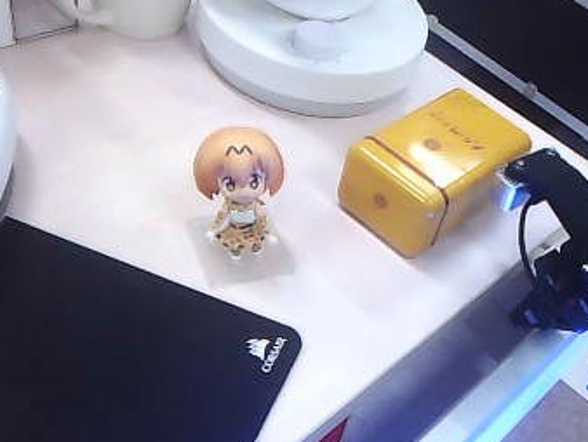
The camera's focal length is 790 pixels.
Question: In the image, should the small figurine move up or down to reach the mug? Answer in JSON.
Answer: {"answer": "up"}

Question: Is the yellow box located at (416, 176) narrow enough to fit between fingers with a 21 cm opening? Answer in JSON.
Answer: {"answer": true}

Question: quick one: does the mug move right or left to get to the small figurine? Answer in JSON.
Answer: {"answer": "right"}

Question: If the mug stays put, which way does the yellow box located at (416, 176) go to reach it, right or left? Answer in JSON.
Answer: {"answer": "left"}

Question: Which way, up or down in the image, would the yellow box located at (416, 176) have to slide to end up at the mug? Answer in JSON.
Answer: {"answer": "up"}

